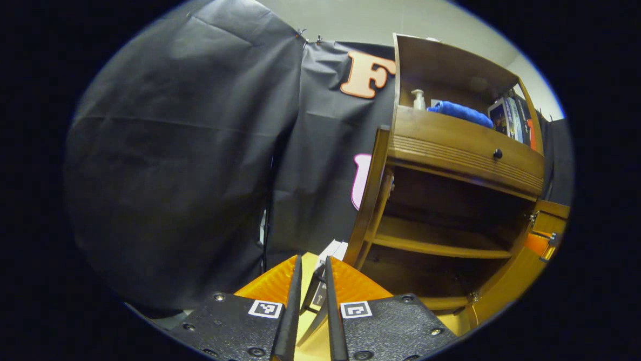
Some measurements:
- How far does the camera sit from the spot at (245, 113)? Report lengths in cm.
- Looking through the camera, the spot at (245, 113) is about 44.4 centimeters away.
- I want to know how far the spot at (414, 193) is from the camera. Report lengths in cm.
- In this image, the depth of the spot at (414, 193) is roughly 62.4 centimeters.
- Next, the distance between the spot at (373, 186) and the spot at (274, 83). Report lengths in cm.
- The Euclidean distance from the spot at (373, 186) to the spot at (274, 83) measures 56.4 centimeters.
